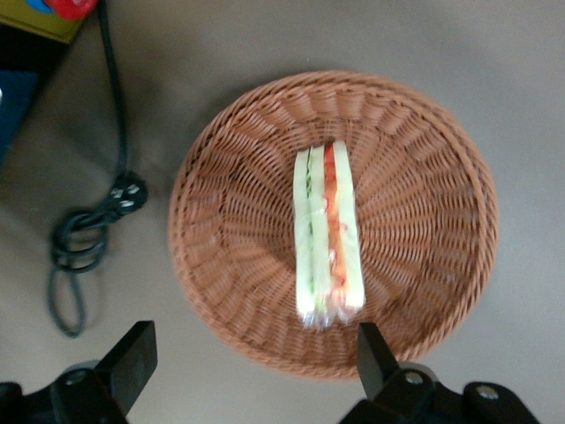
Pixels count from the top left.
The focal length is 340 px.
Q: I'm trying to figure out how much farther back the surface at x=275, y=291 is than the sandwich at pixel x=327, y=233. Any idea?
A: Approx. 107 millimeters
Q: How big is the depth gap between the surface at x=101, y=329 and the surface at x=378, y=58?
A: Approx. 104 millimeters
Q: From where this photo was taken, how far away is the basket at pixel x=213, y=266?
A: Approx. 354 millimeters
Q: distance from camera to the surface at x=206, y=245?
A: Approx. 348 millimeters
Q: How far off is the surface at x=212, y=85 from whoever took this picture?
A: Approx. 333 millimeters
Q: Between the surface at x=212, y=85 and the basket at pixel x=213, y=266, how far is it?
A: Approx. 181 millimeters
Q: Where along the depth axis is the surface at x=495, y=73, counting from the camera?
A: Approx. 312 millimeters
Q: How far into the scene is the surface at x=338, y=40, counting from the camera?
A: Approx. 314 millimeters
